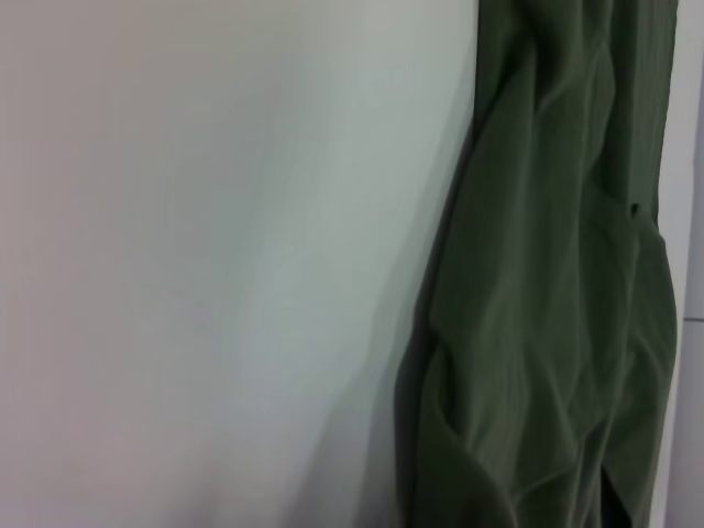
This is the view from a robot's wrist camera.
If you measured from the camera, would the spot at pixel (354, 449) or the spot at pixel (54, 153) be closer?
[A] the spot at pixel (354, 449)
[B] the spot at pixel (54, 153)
B

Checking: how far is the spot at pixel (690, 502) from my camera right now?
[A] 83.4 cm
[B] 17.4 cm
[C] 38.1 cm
A

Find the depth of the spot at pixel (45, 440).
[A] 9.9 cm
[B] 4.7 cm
A

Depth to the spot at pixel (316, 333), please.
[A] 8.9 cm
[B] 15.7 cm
B

